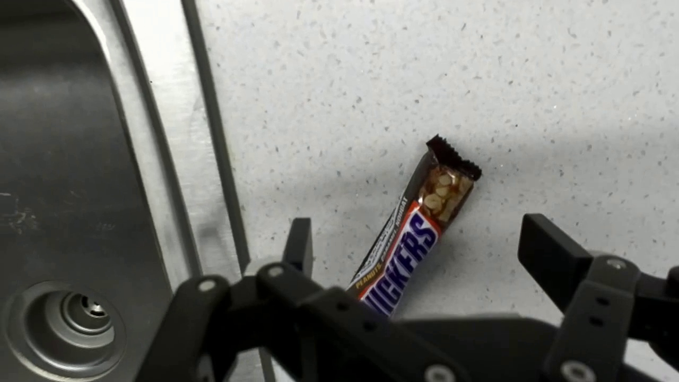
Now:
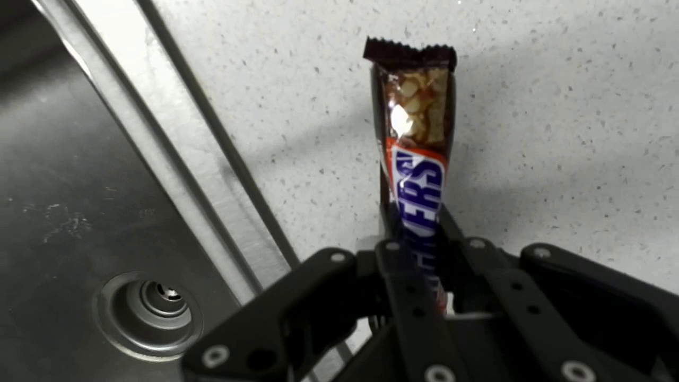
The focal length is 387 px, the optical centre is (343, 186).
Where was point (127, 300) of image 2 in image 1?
[44, 308]
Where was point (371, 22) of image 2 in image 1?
[397, 150]
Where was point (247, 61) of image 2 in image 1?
[280, 148]
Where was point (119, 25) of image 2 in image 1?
[173, 85]
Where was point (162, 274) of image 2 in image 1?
[96, 290]
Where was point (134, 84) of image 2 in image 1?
[167, 138]
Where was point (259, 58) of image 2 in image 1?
[292, 149]
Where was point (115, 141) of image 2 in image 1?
[99, 150]
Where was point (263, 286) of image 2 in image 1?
hidden
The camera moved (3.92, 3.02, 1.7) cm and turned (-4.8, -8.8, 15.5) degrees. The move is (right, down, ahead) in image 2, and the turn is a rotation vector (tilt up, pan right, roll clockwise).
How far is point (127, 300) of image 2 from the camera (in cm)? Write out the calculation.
In image 1: (44, 308)
Lens distortion: small
With the camera's turn undone = (44, 308) rotated by (4.8, 8.8, -15.5) degrees = (168, 323)
Disparity in x = 168 − 127 = 41 px
Pixels from centre = 168 − 343 = -175 px
Depth = (focal length × move right − pixels from centre × move ahead) ÷ disparity = (387 × 3.92 − (-175) × 1.7) ÷ 41 = (1517.04 − (-297.5)) ÷ 41 = 1814.54 ÷ 41 = 44.3 cm
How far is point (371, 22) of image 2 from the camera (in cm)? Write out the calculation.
In image 1: (397, 150)
Lens distortion: small
With the camera's turn undone = (397, 150) rotated by (4.8, 8.8, -15.5) degrees = (443, 94)
Disparity in x = 443 − 371 = 72 px
Pixels from centre = 443 − 343 = 100 px
Depth = (focal length × move right − pixels from centre × move ahead) ÷ disparity = (387 × 3.92 − 100 × 1.7) ÷ 72 = (1517.04 − 170) ÷ 72 = 1347.04 ÷ 72 = 18.7 cm
